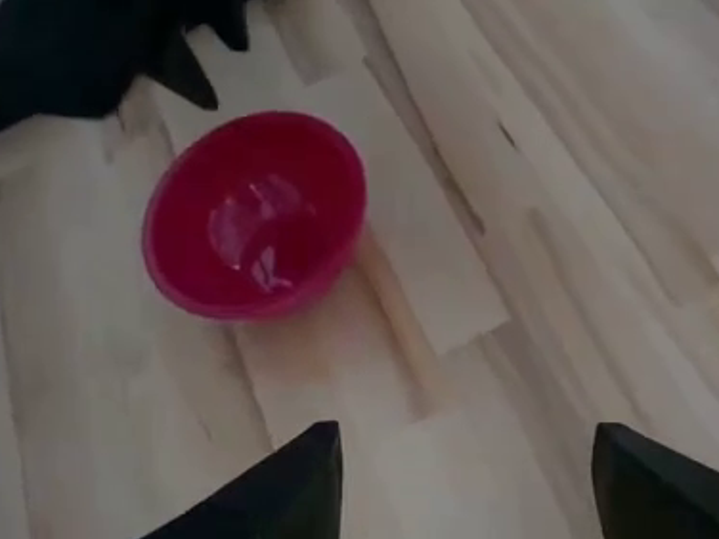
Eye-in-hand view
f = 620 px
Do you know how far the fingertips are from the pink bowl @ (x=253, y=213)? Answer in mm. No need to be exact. 283
